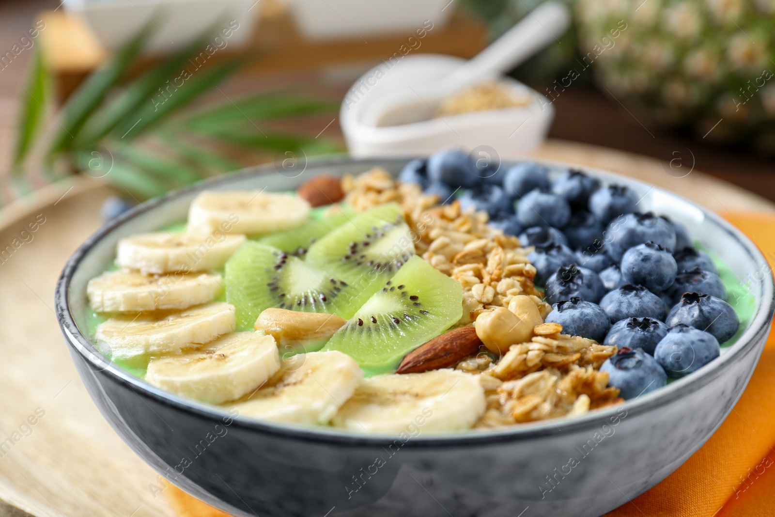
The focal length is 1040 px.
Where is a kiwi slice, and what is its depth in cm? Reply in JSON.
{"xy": [285, 286], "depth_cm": 27.5}
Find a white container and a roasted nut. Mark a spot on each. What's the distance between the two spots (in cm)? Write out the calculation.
White container: at (439, 130), depth ≈ 39.7 cm
Roasted nut: at (298, 326), depth ≈ 24.9 cm
Offset across the image ≈ 7.7 cm
Depth offset = 39.7 - 24.9 = 14.8 cm
Distance = sqrt(offset across the image^2 + depth offset^2) = sqrt(7.7^2 + 14.8^2) = 16.7 cm
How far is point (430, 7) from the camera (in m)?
0.533
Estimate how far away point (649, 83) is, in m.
0.503
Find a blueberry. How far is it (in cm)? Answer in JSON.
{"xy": [639, 232], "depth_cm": 27.4}
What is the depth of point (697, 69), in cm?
47.1
